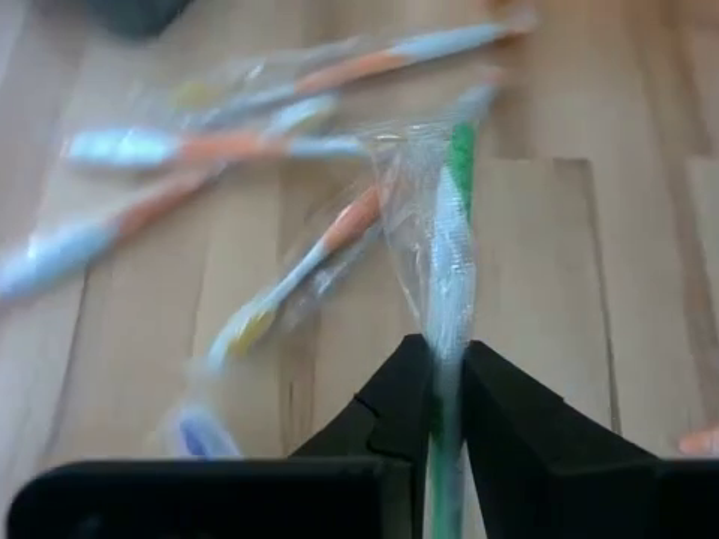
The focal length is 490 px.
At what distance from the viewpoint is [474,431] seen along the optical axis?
0.088m

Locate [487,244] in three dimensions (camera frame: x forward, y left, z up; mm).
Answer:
(210, -57, 11)

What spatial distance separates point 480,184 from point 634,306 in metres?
0.085

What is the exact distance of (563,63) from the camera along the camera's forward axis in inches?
9.31

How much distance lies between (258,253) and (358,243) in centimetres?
4.6

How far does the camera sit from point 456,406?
3.94 inches

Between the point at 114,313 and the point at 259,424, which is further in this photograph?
the point at 114,313

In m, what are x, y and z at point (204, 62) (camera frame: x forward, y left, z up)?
(0.264, 0.081, 0.110)

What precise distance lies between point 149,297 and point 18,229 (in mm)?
79

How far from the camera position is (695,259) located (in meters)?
0.196

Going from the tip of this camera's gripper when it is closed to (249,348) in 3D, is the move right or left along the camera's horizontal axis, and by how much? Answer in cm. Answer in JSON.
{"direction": "left", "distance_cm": 6.5}

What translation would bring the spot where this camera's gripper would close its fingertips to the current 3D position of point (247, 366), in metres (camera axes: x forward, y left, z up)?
(0.099, 0.065, -0.020)

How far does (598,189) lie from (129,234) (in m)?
0.217

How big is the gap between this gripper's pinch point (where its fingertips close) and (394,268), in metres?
0.106

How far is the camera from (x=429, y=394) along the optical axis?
0.082 m

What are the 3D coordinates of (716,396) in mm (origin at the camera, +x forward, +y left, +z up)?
(177, -140, -50)

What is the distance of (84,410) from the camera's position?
0.688ft

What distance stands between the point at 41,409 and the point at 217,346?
3.16 inches

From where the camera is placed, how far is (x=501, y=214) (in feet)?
0.702

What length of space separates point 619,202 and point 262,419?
180mm

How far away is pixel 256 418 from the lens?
199 millimetres

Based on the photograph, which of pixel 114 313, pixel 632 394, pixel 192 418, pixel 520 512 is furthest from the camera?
pixel 114 313

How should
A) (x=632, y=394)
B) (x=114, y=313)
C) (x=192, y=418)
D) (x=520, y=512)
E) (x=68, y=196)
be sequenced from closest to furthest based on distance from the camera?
(x=520, y=512)
(x=632, y=394)
(x=192, y=418)
(x=114, y=313)
(x=68, y=196)

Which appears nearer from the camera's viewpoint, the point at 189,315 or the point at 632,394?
the point at 632,394

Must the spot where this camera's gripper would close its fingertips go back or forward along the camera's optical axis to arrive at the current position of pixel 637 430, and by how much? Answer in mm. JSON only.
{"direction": "forward", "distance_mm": 69}

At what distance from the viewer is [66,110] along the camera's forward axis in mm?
265

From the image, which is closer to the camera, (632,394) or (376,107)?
(632,394)
